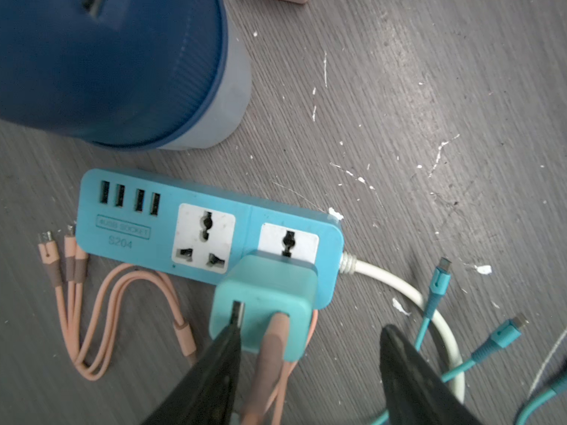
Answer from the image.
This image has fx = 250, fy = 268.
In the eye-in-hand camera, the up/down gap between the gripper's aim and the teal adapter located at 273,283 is 1.5 cm up.
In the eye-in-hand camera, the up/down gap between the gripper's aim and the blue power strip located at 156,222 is 1.3 cm up.
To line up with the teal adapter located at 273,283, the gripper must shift left.
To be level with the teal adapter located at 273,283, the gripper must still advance 1.3 cm.
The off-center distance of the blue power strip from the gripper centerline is 8.5 cm to the left.
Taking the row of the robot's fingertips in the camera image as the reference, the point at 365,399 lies below it.
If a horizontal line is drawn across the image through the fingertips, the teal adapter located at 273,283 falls above it.
